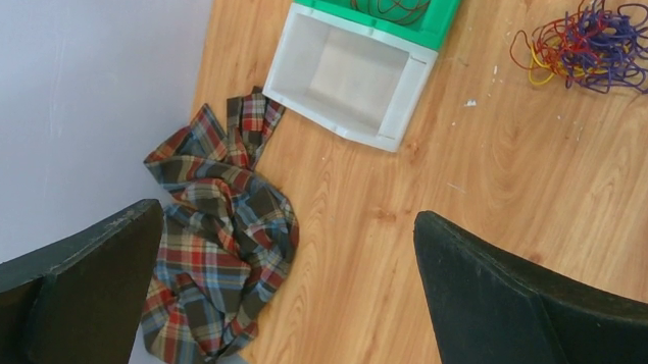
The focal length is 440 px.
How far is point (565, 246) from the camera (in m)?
0.420
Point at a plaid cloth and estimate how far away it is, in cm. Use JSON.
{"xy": [231, 236], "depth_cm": 67.7}
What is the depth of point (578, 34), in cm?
36.2
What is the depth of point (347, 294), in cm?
58.2
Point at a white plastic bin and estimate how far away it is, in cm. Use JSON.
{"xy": [348, 74], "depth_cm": 57.9}
